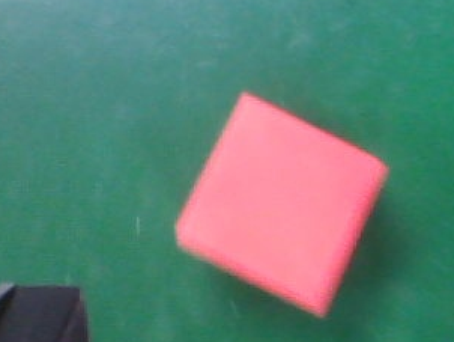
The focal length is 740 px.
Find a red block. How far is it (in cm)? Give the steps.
Pixel: (283, 202)
Edges: (205, 165), (359, 242)
Size in the image = √((359 - 205)² + (242 - 165)²) = 172 px
Physical size ≈ 4.0 cm
Depth = focal length × physical size / size in the image = 740 × 4.0 / 172 = 17.2 cm
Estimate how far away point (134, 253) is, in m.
0.205
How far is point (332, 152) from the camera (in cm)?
17.2
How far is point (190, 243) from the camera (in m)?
0.172
